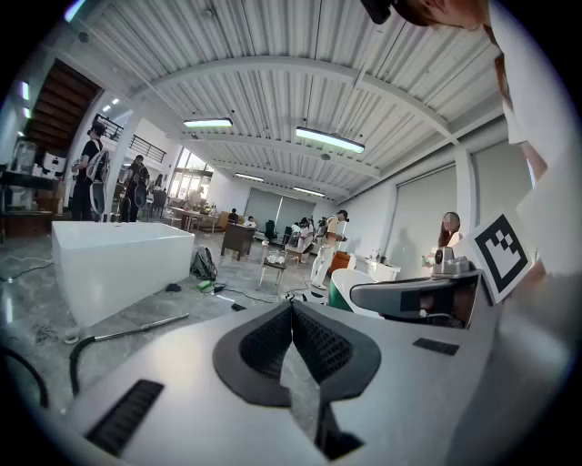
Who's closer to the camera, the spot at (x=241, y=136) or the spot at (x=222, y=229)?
The spot at (x=241, y=136) is closer.
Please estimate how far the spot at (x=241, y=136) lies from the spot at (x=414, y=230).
The distance is about 422 cm.
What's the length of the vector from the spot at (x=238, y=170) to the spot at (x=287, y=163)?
202 cm
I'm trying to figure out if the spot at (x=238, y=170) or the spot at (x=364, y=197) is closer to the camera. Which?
The spot at (x=364, y=197), I think.
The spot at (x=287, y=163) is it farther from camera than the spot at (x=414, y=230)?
Yes.
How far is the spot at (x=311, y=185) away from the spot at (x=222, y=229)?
Somewhere around 368 cm.
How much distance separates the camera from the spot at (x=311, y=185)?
Roughly 478 cm.
